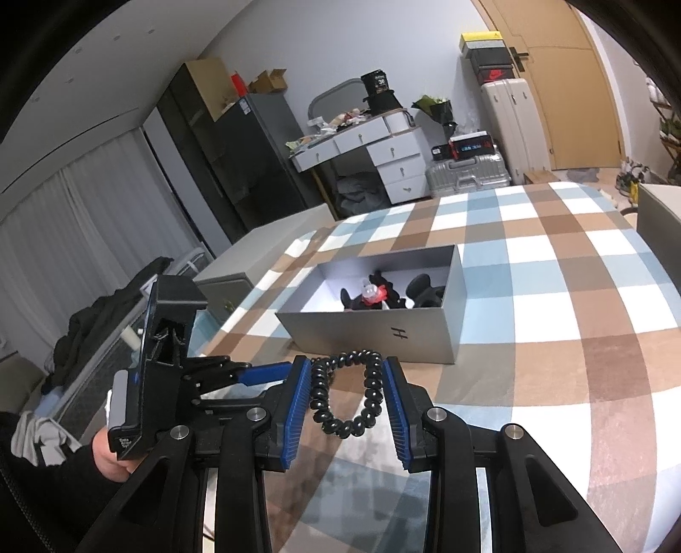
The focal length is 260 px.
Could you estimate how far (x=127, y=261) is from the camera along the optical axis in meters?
2.373

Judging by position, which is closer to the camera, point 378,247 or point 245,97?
point 378,247

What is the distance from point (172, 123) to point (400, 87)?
241.9 centimetres

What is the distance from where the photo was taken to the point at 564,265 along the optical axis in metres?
0.223

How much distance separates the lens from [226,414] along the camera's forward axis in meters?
0.157

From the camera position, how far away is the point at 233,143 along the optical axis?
1.866m

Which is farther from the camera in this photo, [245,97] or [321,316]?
[245,97]

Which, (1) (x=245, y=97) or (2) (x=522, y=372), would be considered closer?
(2) (x=522, y=372)

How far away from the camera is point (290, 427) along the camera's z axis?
7.2 centimetres

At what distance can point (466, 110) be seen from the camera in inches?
56.79

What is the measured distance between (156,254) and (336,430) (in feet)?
11.826

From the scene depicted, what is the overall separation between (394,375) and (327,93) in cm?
232.4

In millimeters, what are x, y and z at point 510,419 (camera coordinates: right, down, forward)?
(114, 87, 144)

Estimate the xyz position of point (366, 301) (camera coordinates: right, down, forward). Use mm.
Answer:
(19, 6, 276)

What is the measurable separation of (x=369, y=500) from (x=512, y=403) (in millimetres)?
123

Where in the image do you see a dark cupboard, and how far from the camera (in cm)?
(238, 149), 189.7 cm

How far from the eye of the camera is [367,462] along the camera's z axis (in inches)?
6.60

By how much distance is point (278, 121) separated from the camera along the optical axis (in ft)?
5.904
